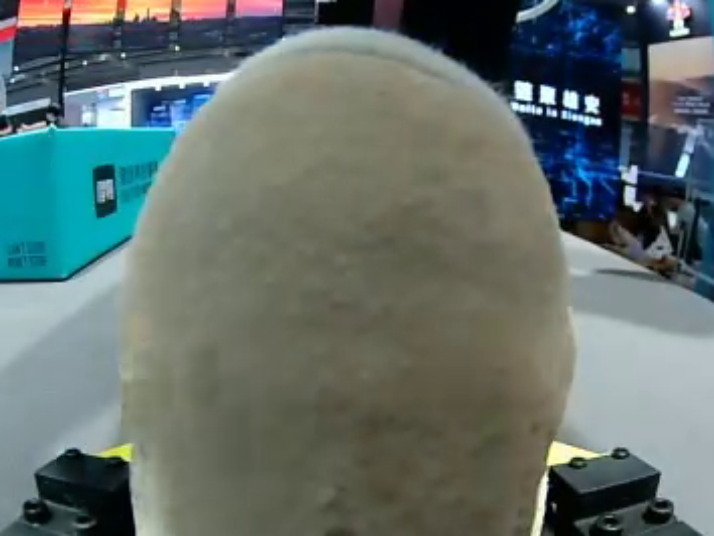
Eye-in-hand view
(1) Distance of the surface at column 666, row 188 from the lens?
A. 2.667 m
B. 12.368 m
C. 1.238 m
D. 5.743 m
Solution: A
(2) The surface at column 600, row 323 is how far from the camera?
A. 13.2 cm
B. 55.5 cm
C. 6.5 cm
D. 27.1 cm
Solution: D
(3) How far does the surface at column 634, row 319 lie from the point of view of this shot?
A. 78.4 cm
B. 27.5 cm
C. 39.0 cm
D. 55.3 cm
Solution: B
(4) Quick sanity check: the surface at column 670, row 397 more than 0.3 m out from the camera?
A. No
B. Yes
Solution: A
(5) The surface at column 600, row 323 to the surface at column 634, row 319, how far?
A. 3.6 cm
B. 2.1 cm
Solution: A
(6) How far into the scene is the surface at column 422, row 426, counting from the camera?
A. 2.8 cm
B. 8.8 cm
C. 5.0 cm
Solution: C
